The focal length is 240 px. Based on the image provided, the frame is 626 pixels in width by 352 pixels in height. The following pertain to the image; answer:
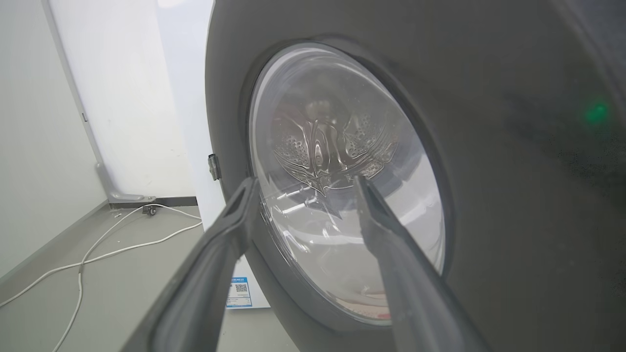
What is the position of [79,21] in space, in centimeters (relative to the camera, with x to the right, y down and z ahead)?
(-85.0, -54.4, 82.6)

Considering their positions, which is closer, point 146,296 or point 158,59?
point 146,296

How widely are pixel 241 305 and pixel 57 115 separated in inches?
38.75

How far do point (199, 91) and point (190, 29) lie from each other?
9.4cm

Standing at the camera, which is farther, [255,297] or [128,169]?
[128,169]

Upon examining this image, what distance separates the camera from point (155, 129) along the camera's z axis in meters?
1.015

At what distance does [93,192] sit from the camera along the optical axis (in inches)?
40.26

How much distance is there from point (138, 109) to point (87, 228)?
55.9 centimetres

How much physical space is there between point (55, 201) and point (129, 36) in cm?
67.2

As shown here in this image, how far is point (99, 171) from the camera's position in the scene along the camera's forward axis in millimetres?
1051

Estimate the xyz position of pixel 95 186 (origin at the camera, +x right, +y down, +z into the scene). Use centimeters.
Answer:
(-95.9, 7.5, 103.3)

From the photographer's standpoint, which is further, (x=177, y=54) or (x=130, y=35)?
(x=130, y=35)

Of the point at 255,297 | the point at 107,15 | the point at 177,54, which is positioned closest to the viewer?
the point at 177,54

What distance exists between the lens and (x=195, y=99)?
0.412 m

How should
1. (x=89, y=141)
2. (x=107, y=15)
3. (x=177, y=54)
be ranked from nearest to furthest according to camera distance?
(x=177, y=54) → (x=107, y=15) → (x=89, y=141)

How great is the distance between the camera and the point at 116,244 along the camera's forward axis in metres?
0.925

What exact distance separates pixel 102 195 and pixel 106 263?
395 mm

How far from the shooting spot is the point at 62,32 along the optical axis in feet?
2.752

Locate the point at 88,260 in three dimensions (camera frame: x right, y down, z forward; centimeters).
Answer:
(-82.0, 33.8, 84.8)

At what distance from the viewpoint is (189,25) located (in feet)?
1.212

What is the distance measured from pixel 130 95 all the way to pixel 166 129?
0.606 feet

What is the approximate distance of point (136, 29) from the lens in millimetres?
850

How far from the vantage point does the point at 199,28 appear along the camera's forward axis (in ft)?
1.221
